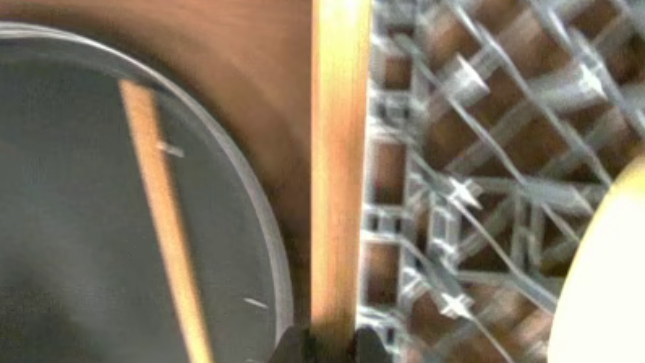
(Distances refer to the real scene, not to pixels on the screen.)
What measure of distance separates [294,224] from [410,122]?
0.095 meters

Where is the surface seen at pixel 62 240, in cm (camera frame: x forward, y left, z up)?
(33.8, 16.6, -3.8)

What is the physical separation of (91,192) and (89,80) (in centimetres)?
7.0

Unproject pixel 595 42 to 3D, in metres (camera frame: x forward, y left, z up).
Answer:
(0.295, -0.157, 0.079)

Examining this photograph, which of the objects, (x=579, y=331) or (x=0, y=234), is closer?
(x=579, y=331)

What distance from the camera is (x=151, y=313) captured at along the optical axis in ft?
1.105

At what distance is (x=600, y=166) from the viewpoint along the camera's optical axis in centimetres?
29.9

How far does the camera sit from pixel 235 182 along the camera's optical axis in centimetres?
32.1

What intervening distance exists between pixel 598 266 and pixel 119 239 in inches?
10.63

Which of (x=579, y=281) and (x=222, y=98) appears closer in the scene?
(x=579, y=281)

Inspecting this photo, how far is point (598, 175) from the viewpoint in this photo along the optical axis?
0.982 ft

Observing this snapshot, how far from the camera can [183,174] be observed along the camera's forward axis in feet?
1.077

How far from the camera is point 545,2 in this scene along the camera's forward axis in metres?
0.294

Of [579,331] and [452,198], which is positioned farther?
[452,198]

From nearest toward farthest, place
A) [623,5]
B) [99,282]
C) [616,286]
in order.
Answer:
[616,286] → [623,5] → [99,282]

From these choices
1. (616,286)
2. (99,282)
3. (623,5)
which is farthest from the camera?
(99,282)

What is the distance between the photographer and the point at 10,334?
1.135 ft

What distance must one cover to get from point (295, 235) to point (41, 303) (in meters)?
0.172

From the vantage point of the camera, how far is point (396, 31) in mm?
303

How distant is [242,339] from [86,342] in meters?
0.102

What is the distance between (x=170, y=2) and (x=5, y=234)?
18.3 cm

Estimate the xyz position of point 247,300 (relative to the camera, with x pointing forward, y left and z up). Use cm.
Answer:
(33.2, 4.7, -7.4)

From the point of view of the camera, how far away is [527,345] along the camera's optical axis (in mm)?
309
